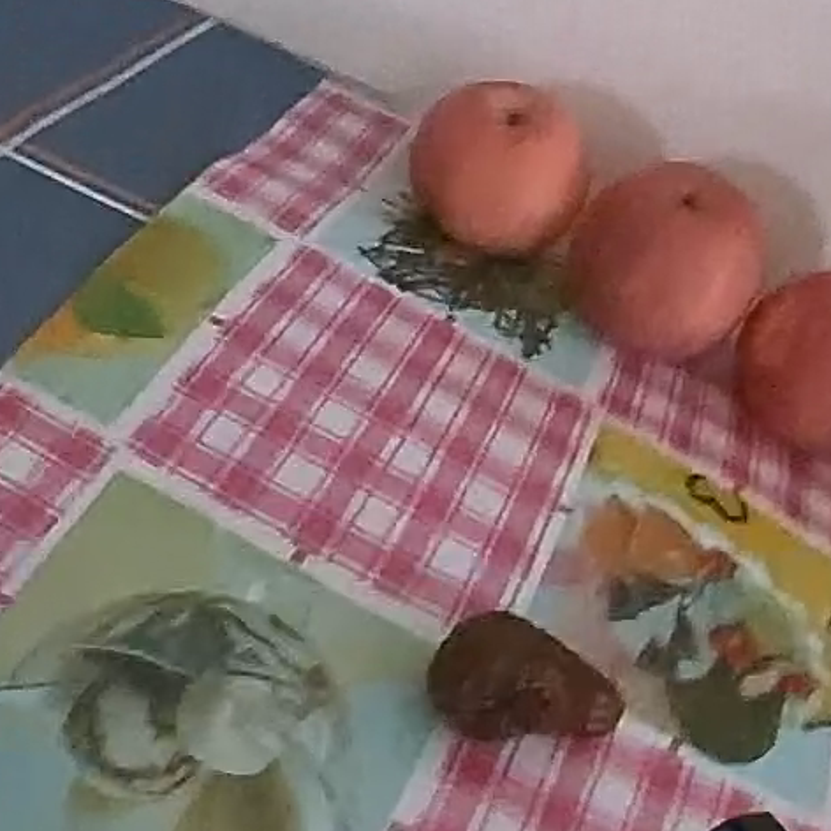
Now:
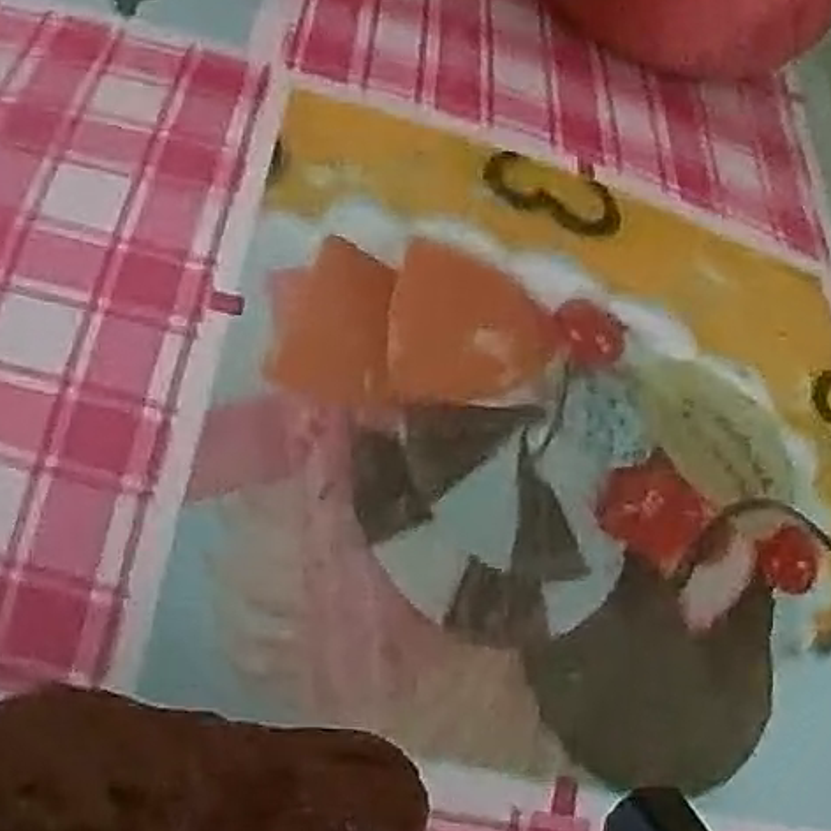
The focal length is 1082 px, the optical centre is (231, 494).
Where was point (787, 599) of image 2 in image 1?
[793, 701]
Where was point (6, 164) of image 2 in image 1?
[475, 422]
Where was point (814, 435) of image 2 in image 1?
[824, 638]
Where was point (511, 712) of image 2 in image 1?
[658, 703]
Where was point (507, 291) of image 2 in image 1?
[687, 537]
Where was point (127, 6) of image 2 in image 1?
[528, 355]
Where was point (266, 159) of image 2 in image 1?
[588, 451]
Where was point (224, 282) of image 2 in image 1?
[565, 500]
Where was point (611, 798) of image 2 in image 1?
[696, 756]
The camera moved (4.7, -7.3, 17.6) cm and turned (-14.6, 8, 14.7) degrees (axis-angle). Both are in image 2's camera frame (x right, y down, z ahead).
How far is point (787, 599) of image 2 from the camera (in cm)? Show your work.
Match in image 1: (793, 701)
Lens distortion: too large to triangulate
Depth by eye ≈ 15.4 cm
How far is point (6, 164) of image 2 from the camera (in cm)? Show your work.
Match in image 1: (475, 422)
Lens distortion: too large to triangulate
Depth by eye ≈ 16.3 cm
